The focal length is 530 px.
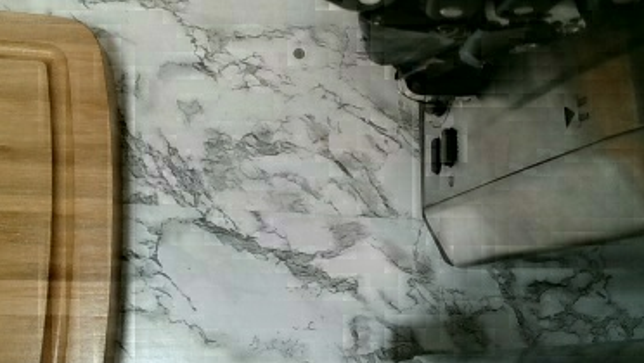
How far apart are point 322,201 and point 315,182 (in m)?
0.011

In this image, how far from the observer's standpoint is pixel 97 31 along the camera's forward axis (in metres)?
0.274

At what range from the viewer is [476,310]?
0.274 meters

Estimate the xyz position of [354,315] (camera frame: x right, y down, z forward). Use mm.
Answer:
(16, 67, 266)

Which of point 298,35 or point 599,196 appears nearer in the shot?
point 599,196

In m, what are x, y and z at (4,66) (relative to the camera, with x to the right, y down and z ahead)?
(-0.146, -0.053, 0.247)

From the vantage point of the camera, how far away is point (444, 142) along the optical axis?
22.3 centimetres

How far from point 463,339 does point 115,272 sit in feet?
0.560

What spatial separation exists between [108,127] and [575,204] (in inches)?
7.83

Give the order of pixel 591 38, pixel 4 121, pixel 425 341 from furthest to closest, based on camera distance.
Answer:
pixel 425 341
pixel 4 121
pixel 591 38

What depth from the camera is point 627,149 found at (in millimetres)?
128

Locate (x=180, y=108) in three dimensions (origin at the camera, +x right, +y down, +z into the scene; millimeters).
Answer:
(-72, -38, 273)

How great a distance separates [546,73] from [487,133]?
40mm

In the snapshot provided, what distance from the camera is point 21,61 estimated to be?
0.248 meters

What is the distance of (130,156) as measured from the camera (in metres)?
0.265

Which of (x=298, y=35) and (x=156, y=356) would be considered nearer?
(x=156, y=356)

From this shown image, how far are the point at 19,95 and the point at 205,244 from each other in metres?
0.108

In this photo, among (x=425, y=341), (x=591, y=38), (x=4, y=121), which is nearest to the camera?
(x=591, y=38)

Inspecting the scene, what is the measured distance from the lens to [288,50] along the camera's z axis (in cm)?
28.6

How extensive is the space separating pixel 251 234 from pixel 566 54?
0.171 metres

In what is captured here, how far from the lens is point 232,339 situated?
0.843 feet

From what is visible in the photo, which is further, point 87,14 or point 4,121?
point 87,14

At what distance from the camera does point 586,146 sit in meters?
0.137
